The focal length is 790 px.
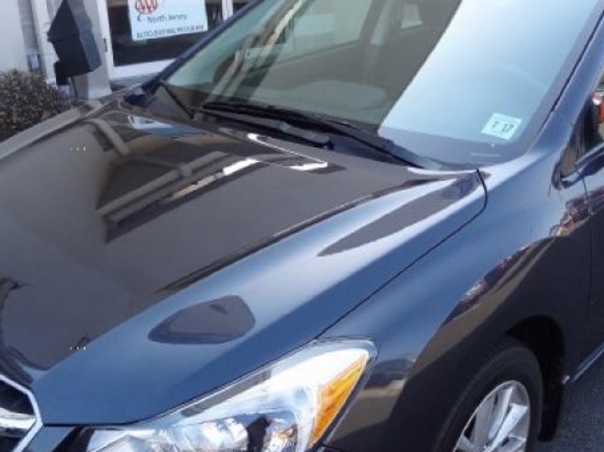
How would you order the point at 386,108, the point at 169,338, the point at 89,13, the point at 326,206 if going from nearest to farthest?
the point at 169,338
the point at 326,206
the point at 386,108
the point at 89,13

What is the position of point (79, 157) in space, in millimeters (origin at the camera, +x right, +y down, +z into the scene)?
(-700, -213, 2552)

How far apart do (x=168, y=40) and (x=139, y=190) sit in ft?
20.3

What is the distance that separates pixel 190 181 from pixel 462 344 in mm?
912

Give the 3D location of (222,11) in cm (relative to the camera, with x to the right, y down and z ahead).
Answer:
(-83, -227, 864)

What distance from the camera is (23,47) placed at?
683cm

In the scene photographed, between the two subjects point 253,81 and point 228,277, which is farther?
point 253,81

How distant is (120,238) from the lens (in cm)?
204

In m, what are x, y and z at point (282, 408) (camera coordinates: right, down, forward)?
(-0.04, 0.37, 1.60)

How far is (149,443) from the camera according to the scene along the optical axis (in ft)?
5.17

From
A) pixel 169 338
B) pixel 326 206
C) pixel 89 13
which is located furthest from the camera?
pixel 89 13

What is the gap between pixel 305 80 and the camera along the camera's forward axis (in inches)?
116

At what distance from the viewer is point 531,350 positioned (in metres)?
2.36

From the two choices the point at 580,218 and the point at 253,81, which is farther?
the point at 253,81

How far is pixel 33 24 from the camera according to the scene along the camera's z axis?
702 centimetres

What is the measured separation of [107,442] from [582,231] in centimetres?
151

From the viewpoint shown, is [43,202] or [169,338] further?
[43,202]

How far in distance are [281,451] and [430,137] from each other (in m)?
1.23

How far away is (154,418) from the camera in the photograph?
1.57 m

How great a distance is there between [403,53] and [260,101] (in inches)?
21.1

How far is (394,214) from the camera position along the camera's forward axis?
204cm

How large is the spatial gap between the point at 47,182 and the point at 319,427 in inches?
49.0

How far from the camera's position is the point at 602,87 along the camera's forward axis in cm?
251
